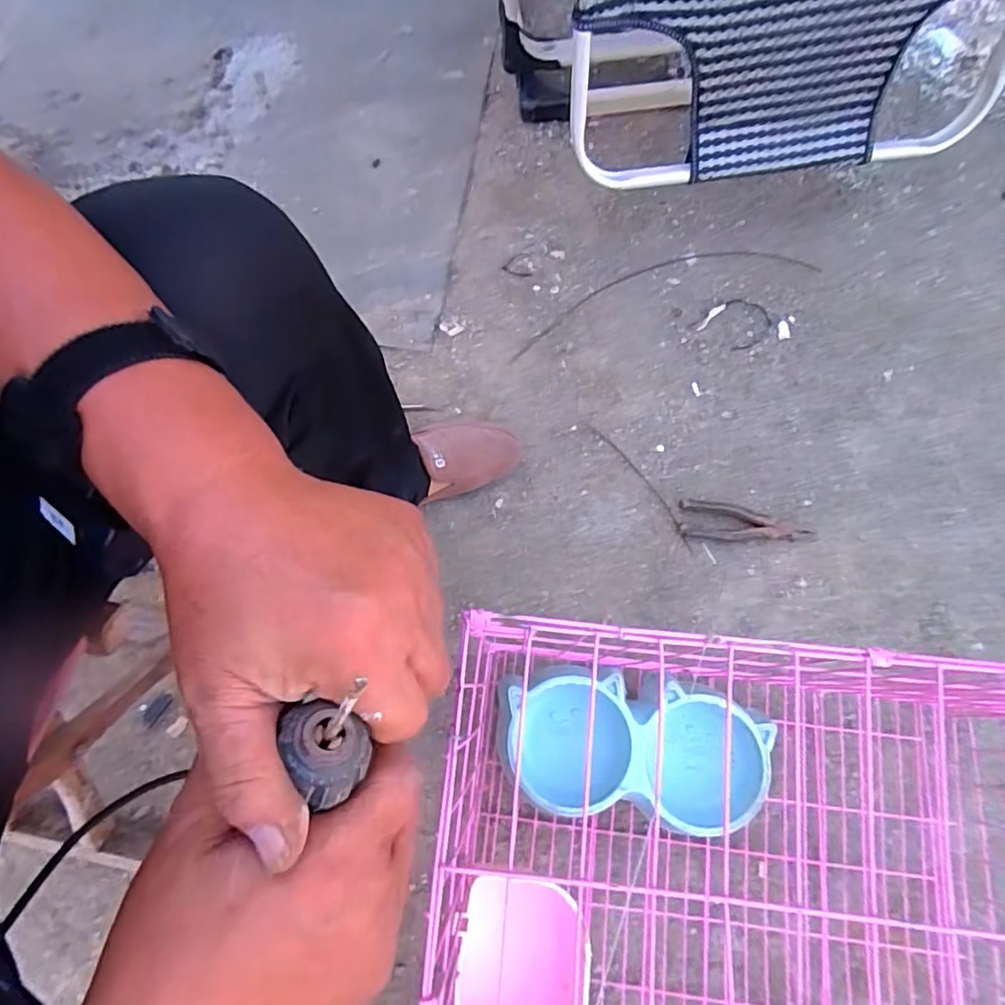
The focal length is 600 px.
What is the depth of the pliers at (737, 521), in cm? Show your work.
Edges: (679, 518), (813, 532)
Actual size parallel to the image plane: about 16.8 cm
Size in the image = sqrt((813 - 679)^2 + (532 - 518)^2) = 135 px
Depth = focal length * actual size / size in the image = 600 * 16.8 / 135 = 74.7 cm
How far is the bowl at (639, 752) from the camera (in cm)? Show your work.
Edges: (497, 730), (771, 771)
Actual size parallel to the image plane: about 28.7 cm
Size in the image = sqrt((771 - 497)^2 + (771 - 730)^2) = 277 px
Depth = focal length * actual size / size in the image = 600 * 28.7 / 277 = 62.2 cm
